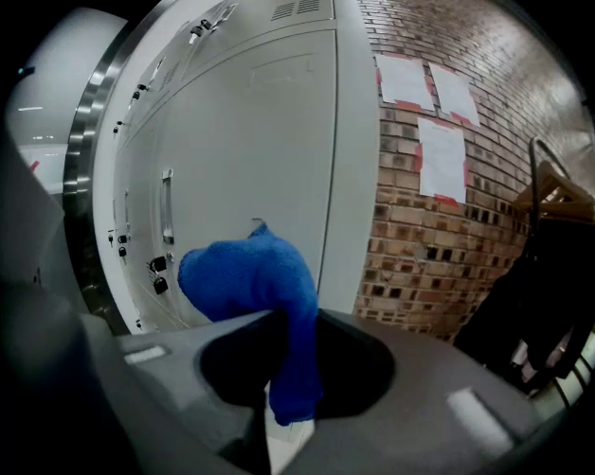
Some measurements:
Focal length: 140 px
Q: need distance the cloth @ (252, 276) to the point at (214, 195)
A: 10.1 cm.
Q: need distance the point at (352, 219) to the cabinet doors @ (252, 131)
A: 11.9 cm.
Q: need distance the point at (260, 266) to the point at (236, 249)
A: 2.1 cm.
Q: need distance the point at (332, 319) to the point at (393, 316)
A: 64.3 cm.
Q: Report the depth value at the cabinet doors @ (252, 131).
A: 11.0 cm.
Q: Does the point at (260, 266) appear closer to the camera than the point at (214, 195) in this picture? Yes or no?
A: Yes.
Q: distance camera the cloth @ (252, 276)
A: 9.6 cm.
